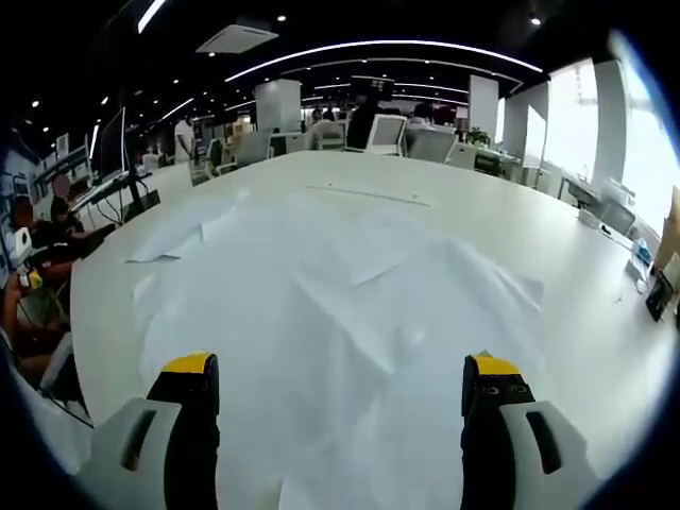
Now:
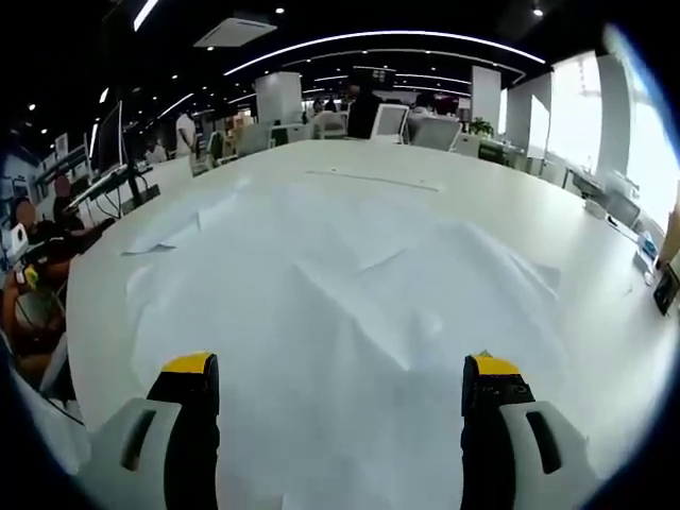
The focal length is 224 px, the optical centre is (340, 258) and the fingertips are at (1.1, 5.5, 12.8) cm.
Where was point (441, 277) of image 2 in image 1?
[428, 292]
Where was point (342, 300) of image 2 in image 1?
[335, 312]
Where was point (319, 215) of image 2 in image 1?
[316, 230]
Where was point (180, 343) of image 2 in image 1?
[183, 347]
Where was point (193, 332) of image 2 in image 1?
[200, 338]
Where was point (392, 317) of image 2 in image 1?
[382, 329]
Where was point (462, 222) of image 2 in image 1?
[451, 238]
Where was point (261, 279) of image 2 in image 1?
[263, 291]
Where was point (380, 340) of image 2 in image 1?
[371, 350]
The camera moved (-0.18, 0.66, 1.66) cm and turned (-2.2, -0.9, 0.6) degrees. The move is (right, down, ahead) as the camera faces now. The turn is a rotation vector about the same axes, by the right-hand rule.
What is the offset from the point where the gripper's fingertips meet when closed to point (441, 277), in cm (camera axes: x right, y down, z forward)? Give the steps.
In image 1: (428, 292)
Lens distortion: small
With the camera's turn undone = (428, 292) rotated by (2.2, 0.9, -0.6) degrees = (432, 282)
Parallax in x = 432 - 441 = -9 px, too small to triangulate
Depth: about 18.5 cm
Right of the camera: about 9.0 cm
Down from the camera: about 1.8 cm
Offset = (right, down, depth) - fingertips = (9.0, 1.8, 18.5) - (1.1, 5.5, 12.8) = (7.9, -3.7, 5.7) cm
Would closing now pinch that exact spot? no
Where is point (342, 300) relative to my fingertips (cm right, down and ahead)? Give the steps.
In image 1: (335, 312)
Lens distortion: small
With the camera's turn undone = (335, 312) rotated by (2.2, 0.9, -0.6) degrees = (339, 303)
Parallax in x = 339 - 342 = -3 px, too small to triangulate
Depth: about 17.1 cm
Right of the camera = (x - centre x) * depth / focal length = (342 - 340) * 17.1 / 224 = 0.2 cm
Down from the camera = (y - centre y) * depth / focal length = (300 - 258) * 17.1 / 224 = 3.2 cm
Offset = (right, down, depth) - fingertips = (0.2, 3.2, 17.1) - (1.1, 5.5, 12.8) = (-0.9, -2.3, 4.3) cm
Would closing now pinch that exact spot? no
